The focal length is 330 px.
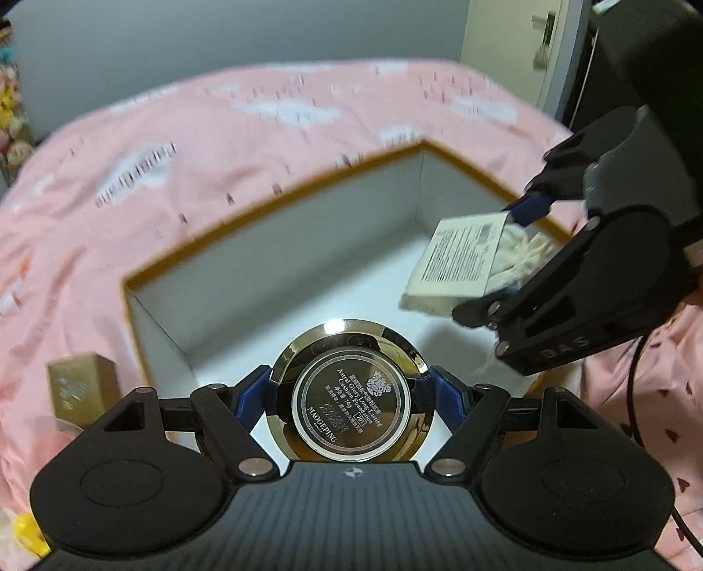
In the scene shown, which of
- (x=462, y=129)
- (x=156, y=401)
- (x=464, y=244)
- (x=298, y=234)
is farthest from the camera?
(x=462, y=129)

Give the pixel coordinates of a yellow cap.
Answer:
(31, 536)

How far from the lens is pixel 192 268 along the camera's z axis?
22.0 cm

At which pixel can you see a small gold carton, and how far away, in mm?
(84, 387), 185 mm

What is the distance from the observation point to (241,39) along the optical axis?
137.2 centimetres

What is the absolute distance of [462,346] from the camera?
0.910 ft

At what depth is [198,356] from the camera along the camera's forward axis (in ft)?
0.90

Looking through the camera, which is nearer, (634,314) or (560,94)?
(634,314)

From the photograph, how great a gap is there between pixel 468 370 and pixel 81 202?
0.62 metres

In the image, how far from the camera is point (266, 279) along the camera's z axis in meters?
0.28

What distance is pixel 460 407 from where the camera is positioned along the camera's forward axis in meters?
0.10

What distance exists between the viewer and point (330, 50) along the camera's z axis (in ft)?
5.41

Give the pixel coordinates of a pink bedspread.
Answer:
[185, 145]

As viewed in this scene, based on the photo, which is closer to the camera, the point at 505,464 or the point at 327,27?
the point at 505,464

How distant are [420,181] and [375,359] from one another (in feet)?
0.80

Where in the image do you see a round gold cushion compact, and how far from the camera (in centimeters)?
(347, 391), 13.2 centimeters

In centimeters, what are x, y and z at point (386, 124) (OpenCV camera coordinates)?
(6.9, -35.6, 62.3)

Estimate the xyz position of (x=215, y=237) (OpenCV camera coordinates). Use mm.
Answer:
(-98, -40, 218)

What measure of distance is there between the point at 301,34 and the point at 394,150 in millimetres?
1913

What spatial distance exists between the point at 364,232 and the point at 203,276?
0.16m

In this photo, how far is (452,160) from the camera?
0.895 feet
